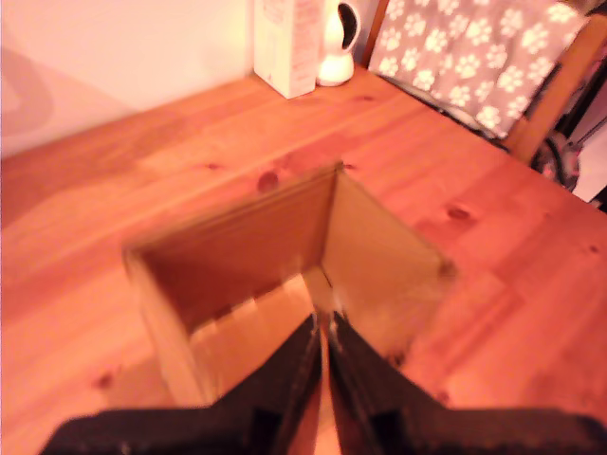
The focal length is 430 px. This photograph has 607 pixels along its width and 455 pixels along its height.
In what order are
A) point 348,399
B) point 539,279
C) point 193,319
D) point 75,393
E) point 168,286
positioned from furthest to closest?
point 539,279 → point 75,393 → point 193,319 → point 168,286 → point 348,399

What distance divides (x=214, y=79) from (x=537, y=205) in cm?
48.1

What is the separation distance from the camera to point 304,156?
56.2 centimetres

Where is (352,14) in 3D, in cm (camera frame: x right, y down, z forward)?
(6.7, -31.4, 62.3)

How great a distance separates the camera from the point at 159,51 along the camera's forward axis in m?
0.563

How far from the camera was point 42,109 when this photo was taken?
516 mm

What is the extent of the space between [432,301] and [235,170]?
0.361 metres

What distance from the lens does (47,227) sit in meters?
0.451

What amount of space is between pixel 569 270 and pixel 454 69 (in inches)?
13.42

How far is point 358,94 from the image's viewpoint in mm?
673

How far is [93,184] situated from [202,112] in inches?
7.39

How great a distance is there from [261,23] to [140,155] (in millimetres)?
253

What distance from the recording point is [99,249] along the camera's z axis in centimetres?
43.7

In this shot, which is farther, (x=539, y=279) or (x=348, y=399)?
(x=539, y=279)

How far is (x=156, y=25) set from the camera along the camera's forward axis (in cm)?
53.7

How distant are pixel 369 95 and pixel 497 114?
0.190 m

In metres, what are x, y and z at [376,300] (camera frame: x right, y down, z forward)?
(0.051, 0.050, 0.312)

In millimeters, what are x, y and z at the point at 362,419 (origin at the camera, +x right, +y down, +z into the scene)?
(10, 33, 75)

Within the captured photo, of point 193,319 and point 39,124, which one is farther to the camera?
point 39,124

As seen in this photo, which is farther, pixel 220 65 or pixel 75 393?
pixel 220 65

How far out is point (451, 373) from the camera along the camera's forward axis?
380 millimetres

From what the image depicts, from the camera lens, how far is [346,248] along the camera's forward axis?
1.033 ft

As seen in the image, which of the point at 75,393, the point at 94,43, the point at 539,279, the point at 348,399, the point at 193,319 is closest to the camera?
the point at 348,399
